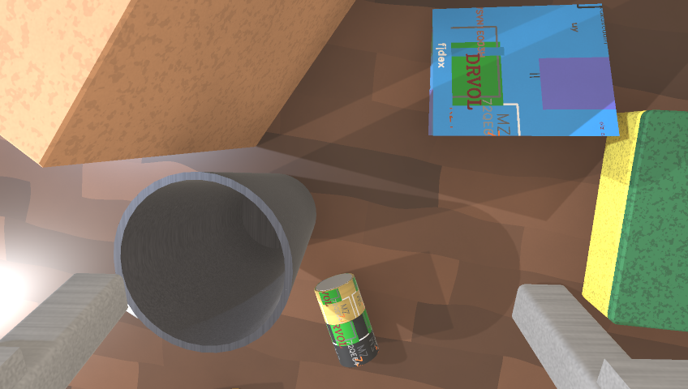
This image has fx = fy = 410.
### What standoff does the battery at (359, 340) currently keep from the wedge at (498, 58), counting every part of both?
About 9.5 cm

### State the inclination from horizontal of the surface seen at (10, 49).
About 0 deg

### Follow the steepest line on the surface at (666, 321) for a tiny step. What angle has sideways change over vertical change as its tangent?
About 90 deg

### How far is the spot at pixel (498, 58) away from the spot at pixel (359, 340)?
About 17.8 cm

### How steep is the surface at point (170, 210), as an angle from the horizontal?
About 84 deg

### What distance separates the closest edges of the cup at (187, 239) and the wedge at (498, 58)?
About 7.7 cm

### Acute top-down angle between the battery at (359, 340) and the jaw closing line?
About 69 deg

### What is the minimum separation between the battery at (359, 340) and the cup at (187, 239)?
About 2.4 cm

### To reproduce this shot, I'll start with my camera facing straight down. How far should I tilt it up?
About 11 deg

